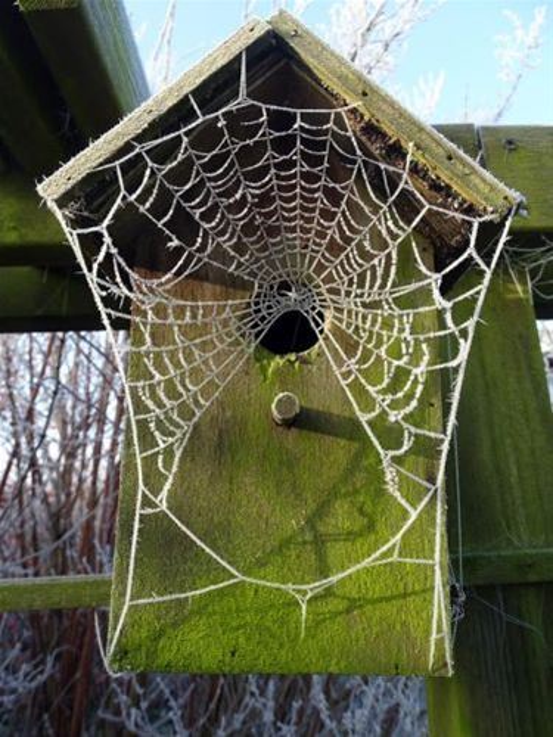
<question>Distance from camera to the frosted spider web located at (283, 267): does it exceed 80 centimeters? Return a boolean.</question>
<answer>false</answer>
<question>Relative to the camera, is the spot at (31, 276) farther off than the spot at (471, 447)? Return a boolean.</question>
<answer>true</answer>
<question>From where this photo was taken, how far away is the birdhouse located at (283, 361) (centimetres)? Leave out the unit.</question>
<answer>42.0</answer>
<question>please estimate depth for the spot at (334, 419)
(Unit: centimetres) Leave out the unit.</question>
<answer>40.9</answer>
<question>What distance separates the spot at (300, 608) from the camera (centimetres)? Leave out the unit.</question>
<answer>38.4</answer>
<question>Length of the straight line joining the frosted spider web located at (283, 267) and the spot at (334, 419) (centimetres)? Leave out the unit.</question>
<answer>7.2</answer>
